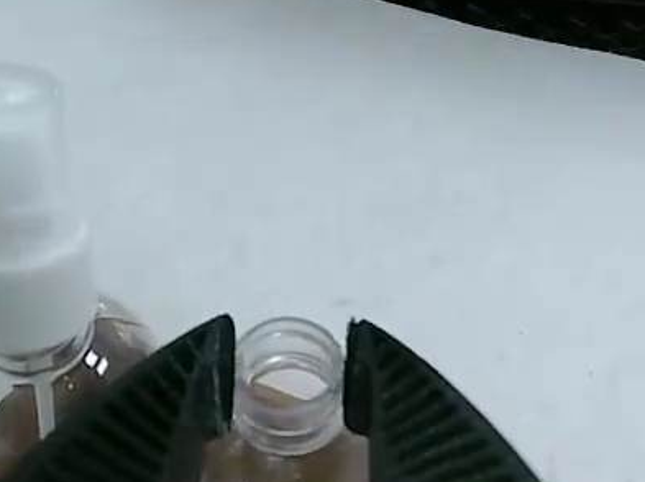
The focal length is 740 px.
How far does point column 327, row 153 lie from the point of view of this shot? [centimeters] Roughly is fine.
36 centimeters
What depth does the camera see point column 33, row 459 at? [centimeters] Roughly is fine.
9 centimeters
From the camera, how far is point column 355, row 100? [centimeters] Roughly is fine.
39 centimeters
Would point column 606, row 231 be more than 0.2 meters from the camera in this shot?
yes
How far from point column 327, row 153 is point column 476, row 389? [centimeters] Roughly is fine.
14 centimeters
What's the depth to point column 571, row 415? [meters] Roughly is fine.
0.26 meters
